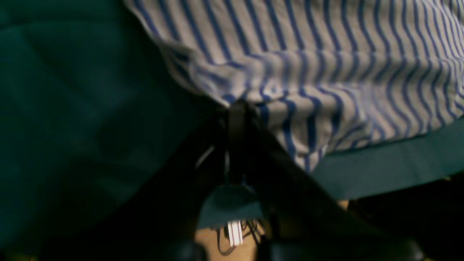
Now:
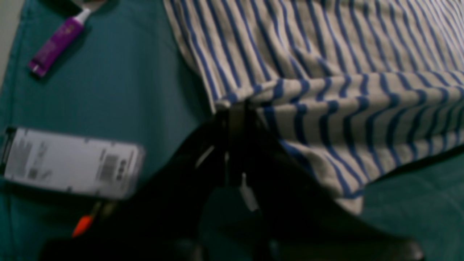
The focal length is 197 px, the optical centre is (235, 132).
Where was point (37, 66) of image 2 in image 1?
out of view
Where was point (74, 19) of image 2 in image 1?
out of view
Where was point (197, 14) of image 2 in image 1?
out of view
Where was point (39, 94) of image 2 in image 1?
out of view
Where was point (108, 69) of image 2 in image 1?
out of view
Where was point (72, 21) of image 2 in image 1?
out of view
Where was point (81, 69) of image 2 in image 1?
out of view
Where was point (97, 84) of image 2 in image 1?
out of view
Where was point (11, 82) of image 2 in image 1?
out of view
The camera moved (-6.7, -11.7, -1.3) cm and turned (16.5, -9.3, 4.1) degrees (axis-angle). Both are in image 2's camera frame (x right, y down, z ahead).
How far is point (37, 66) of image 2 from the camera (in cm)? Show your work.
Same point in image 1: out of view, so can't triangulate
Depth by eye ≈ 20.8 cm
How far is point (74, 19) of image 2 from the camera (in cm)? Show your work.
Same point in image 1: out of view, so can't triangulate
Depth by eye ≈ 21.5 cm
